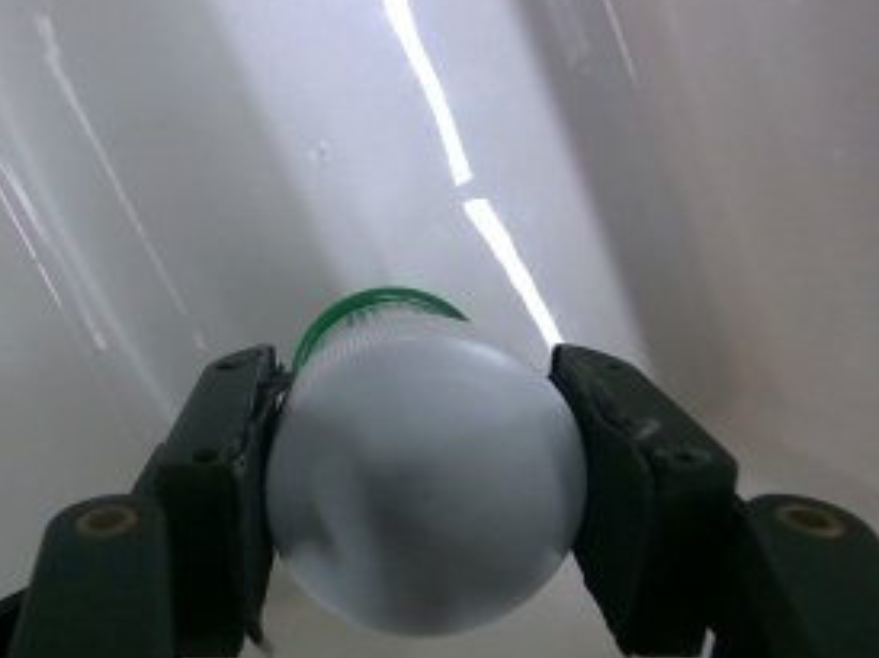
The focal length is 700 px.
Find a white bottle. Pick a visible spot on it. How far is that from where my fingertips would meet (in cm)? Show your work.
Where the fingertips would meet: at (413, 406), depth ≈ 11.2 cm
White bottle: at (418, 489), depth ≈ 8.6 cm
Ahead = object depth - fingertip depth = 8.6 - 11.2 = -2.6 cm
Right of the fingertips ≈ -0.1 cm
Down from the fingertips ≈ 0.9 cm
Straight-line distance = √(ahead² + right² + down²) = √((-2.6)² + (-0.1)² + 0.9²) = 2.8 cm
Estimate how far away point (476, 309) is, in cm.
17.5
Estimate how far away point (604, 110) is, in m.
0.165
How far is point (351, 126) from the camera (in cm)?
16.5
